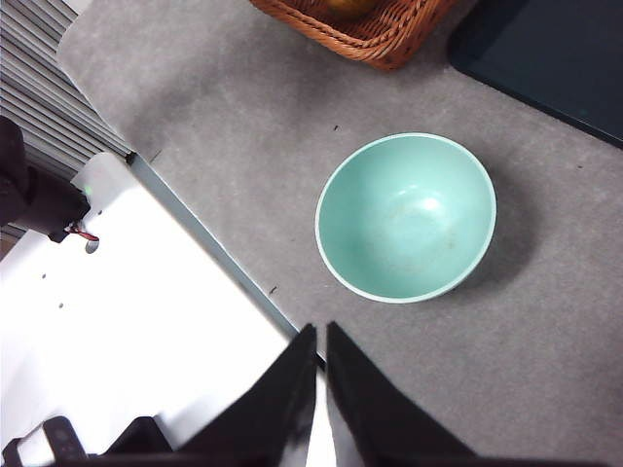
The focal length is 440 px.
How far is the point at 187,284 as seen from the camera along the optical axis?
0.403 metres

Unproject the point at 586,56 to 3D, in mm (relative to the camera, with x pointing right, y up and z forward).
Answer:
(199, 131, 327)

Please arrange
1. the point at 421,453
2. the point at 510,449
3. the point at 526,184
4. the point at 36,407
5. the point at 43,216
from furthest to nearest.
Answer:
the point at 43,216 > the point at 36,407 > the point at 526,184 > the point at 510,449 > the point at 421,453

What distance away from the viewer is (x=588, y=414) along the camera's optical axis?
26.0cm

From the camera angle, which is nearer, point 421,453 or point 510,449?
point 421,453

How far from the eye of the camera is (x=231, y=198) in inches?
16.43

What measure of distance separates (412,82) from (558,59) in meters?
0.112

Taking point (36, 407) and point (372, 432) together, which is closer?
point (372, 432)

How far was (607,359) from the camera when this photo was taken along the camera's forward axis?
0.265 meters

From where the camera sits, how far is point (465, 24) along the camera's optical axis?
37.7 centimetres

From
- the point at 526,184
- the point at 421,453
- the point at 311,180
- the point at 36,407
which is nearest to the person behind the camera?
the point at 421,453

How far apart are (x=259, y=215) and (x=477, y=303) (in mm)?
200

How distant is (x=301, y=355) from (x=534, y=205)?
10.51 inches

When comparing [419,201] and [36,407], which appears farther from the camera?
[36,407]

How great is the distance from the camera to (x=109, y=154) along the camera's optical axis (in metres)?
0.509

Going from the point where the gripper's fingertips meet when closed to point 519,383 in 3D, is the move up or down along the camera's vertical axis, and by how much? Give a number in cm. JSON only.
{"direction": "down", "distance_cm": 6.6}

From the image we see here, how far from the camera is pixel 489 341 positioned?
0.294 meters

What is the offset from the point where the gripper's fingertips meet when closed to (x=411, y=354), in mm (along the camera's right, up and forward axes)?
(64, -57, 187)

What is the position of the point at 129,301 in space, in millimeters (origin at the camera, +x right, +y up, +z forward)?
(-181, -66, 422)

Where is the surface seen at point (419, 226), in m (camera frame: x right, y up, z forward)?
(0.076, 0.005, 0.336)

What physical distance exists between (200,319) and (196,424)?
8.4 cm

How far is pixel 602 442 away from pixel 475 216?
0.153 metres

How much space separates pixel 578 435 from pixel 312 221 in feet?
0.773

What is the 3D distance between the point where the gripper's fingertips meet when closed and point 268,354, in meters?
0.240

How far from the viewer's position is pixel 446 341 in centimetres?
30.4

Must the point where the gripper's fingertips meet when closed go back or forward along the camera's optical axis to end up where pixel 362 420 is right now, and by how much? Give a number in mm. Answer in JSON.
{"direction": "back", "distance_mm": 49}

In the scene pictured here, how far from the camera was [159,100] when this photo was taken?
50.5 cm
